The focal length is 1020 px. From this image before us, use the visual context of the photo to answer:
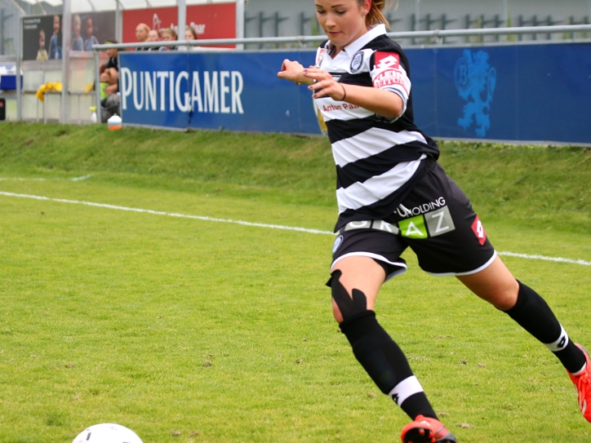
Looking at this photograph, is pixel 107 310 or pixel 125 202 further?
pixel 125 202

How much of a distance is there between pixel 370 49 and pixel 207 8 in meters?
18.6

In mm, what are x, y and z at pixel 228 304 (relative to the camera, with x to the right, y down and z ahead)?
(-465, 583, 7163)

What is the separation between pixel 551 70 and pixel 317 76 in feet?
30.9

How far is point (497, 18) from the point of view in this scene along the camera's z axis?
4707 centimetres

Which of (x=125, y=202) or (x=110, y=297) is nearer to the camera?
(x=110, y=297)

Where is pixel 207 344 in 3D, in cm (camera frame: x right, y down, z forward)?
(-51, 72, 598)

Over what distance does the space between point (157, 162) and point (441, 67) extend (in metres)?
5.27

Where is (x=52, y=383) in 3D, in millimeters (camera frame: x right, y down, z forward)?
(-1201, 800, 5085)

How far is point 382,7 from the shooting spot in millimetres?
4413

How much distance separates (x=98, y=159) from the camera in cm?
1780

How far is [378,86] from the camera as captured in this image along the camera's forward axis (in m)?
3.99

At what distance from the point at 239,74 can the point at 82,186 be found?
3.22 meters

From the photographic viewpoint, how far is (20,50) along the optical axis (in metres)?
23.1

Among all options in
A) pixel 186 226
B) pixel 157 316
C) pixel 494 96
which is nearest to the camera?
pixel 157 316

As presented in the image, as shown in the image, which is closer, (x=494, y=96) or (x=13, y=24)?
(x=494, y=96)

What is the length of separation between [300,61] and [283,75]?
11365 mm

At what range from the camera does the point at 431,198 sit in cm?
416

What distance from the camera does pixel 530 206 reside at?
11.8 metres

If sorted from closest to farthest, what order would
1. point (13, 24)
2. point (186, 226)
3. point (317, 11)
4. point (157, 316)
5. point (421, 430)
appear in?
point (421, 430) → point (317, 11) → point (157, 316) → point (186, 226) → point (13, 24)

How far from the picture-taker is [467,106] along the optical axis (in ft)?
44.5

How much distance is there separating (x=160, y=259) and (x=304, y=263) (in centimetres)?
127

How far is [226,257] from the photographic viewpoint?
30.2ft
